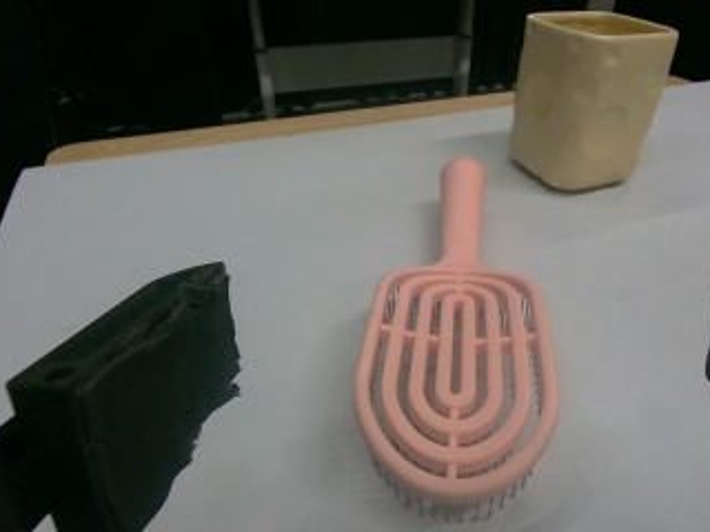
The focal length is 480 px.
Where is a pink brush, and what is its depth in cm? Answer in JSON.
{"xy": [455, 369], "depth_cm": 18.1}
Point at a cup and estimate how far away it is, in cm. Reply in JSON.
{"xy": [597, 54], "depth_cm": 29.9}
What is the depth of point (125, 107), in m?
1.553
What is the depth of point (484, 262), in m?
0.290
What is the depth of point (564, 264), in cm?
29.2
